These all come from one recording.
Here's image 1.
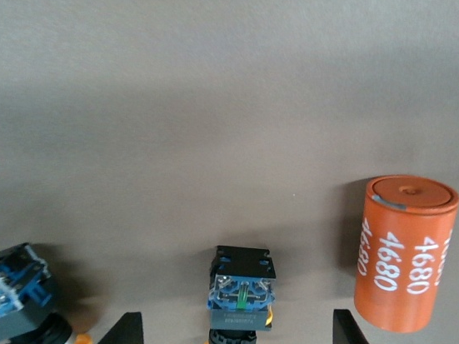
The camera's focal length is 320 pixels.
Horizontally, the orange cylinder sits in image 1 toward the right.
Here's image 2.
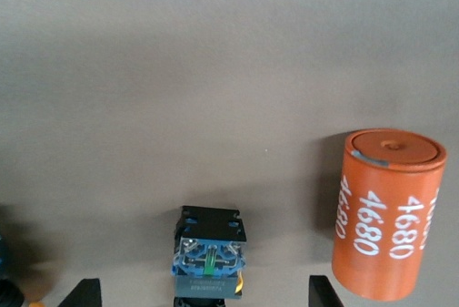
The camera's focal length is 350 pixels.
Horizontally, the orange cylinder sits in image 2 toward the right.
